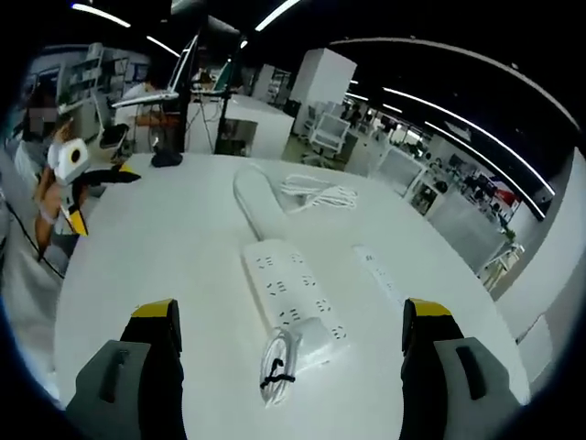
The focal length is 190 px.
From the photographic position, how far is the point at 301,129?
178.13 inches

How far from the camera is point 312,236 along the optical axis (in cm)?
40.6

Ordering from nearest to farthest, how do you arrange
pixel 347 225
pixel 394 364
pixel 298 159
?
pixel 394 364
pixel 347 225
pixel 298 159

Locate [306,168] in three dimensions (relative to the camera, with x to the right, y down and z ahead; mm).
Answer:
(52, -197, 726)

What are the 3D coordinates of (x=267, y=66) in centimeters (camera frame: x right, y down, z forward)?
(-71.3, -438.7, 423.3)

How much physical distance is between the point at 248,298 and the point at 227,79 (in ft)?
5.22

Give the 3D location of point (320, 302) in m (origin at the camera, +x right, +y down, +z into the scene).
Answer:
(0.037, 0.112, 0.243)

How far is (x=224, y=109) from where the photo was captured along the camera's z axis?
4.555ft

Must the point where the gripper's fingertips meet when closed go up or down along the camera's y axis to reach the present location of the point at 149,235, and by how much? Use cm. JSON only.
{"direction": "up", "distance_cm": 2.8}

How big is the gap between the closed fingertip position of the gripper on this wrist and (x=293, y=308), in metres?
0.11

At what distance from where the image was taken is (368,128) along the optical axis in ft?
13.90

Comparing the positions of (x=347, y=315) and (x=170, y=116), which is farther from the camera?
(x=170, y=116)

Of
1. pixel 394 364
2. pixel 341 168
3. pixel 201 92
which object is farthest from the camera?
pixel 341 168

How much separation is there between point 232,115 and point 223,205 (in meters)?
1.72

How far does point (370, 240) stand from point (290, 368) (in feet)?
1.35

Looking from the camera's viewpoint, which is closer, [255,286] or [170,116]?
[255,286]

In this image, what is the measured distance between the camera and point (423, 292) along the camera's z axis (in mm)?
355

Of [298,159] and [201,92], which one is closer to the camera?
[201,92]

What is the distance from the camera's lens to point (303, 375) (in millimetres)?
180

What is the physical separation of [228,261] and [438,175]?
11.456ft

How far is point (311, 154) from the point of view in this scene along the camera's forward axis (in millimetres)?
3511

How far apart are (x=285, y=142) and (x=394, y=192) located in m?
1.62

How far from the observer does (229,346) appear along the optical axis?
0.19 metres

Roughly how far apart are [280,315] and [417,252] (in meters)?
0.48

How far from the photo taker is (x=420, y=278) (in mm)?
396

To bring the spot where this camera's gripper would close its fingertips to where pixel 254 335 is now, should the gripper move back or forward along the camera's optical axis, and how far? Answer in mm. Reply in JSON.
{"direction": "forward", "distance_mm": 82}

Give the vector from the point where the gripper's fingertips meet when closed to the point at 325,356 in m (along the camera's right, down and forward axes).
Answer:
(0.026, 0.099, 0.048)
